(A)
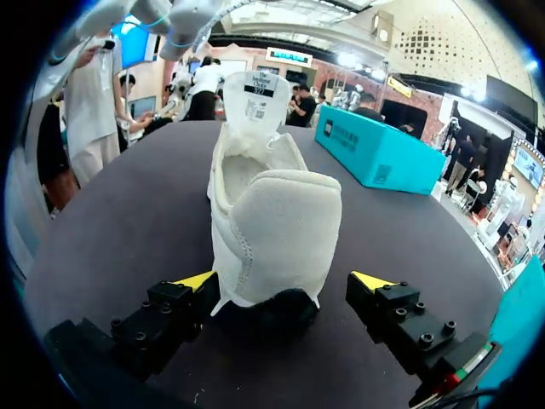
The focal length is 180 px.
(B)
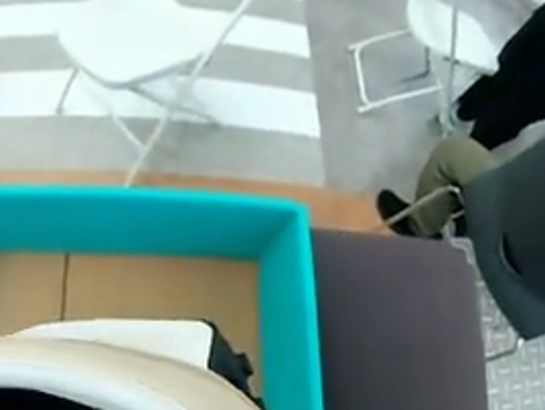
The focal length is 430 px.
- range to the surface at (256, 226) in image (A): 7.6 cm
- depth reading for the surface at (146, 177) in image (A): 26.4 cm
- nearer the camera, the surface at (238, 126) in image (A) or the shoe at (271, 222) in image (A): the shoe at (271, 222) in image (A)
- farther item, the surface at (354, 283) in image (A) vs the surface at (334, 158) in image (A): the surface at (334, 158) in image (A)
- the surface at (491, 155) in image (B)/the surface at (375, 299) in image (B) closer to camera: the surface at (375, 299) in image (B)
